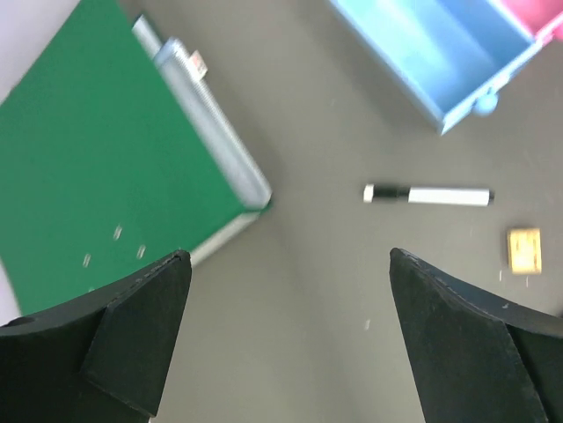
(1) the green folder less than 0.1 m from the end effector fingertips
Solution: Nope.
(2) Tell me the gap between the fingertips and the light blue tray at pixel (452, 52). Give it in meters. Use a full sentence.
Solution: The distance separating the light blue tray from the fingertips is 0.271 m.
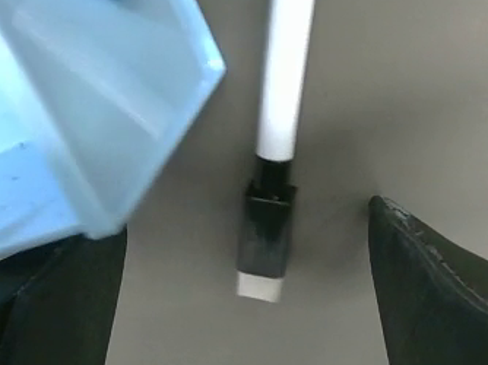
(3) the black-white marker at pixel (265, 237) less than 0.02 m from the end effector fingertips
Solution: Yep.
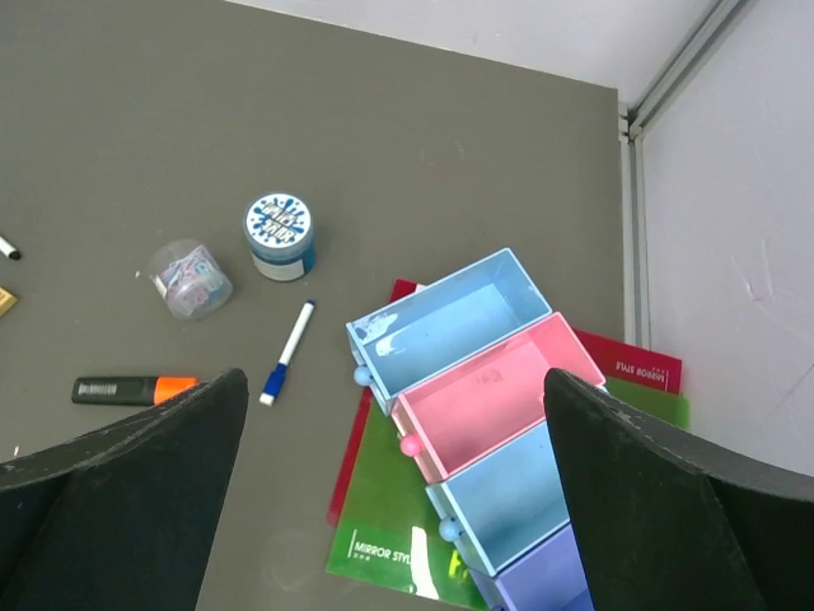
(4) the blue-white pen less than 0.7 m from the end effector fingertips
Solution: Yep.
